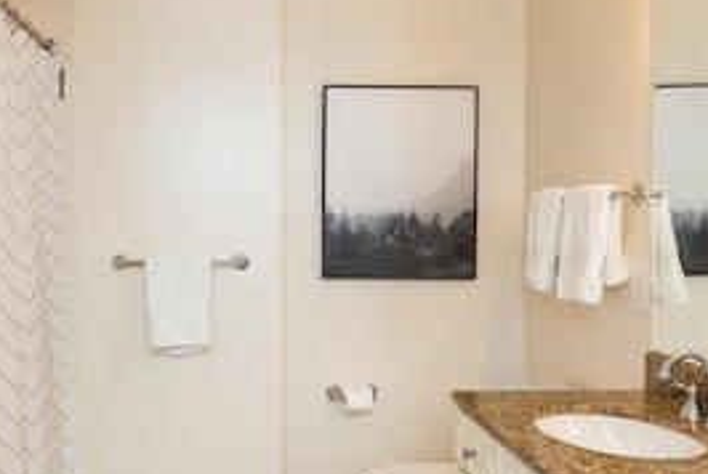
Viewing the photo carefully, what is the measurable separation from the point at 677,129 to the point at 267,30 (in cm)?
142

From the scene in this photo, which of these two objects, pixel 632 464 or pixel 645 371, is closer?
pixel 632 464

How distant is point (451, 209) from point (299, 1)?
103 centimetres

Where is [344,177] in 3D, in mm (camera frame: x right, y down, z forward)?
(-60, -244, 2996)

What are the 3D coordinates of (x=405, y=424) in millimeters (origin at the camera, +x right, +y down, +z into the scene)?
(177, 753, 3117)

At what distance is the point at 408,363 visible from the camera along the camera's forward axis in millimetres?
3113

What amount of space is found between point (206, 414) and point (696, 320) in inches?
65.1

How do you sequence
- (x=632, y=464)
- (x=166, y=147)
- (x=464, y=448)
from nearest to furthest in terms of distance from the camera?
(x=632, y=464) < (x=464, y=448) < (x=166, y=147)

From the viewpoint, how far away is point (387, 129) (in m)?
3.02

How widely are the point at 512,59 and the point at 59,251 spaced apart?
1949 mm

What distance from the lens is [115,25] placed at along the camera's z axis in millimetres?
2660

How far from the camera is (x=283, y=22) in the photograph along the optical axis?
116 inches

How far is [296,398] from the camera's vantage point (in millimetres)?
3030

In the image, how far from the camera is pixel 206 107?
276 cm

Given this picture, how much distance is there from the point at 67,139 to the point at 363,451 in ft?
5.63

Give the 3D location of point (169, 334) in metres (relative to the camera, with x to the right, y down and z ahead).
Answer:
(-0.70, 0.36, 2.67)

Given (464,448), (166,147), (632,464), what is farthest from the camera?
(166,147)

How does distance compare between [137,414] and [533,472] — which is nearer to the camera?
[533,472]

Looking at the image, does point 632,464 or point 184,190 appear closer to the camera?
point 632,464

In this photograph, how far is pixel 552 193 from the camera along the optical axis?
2736 mm

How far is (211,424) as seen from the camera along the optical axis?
2.82m

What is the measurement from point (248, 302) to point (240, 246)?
0.22m

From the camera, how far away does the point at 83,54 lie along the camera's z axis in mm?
2643
